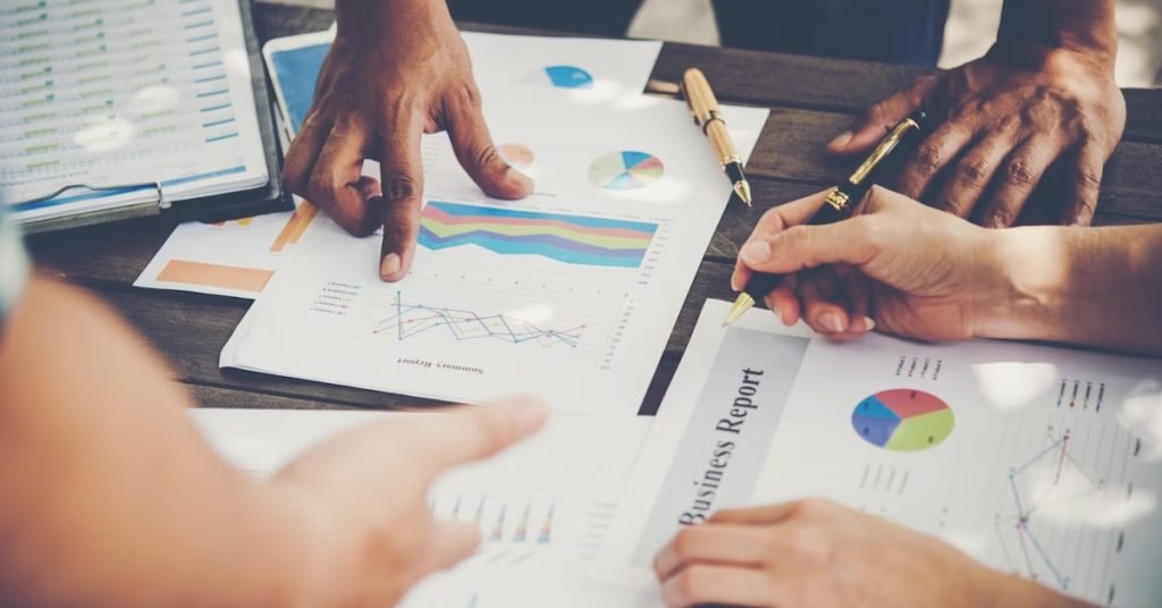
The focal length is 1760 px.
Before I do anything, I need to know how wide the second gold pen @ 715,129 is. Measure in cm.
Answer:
I'd say 1.2 centimeters.
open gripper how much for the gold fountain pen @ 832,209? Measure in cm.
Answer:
1.2 centimeters or so.
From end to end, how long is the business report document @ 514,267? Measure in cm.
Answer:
Roughly 29.9 centimeters.
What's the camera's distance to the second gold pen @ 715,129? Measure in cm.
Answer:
I'd estimate 94.1 centimeters.
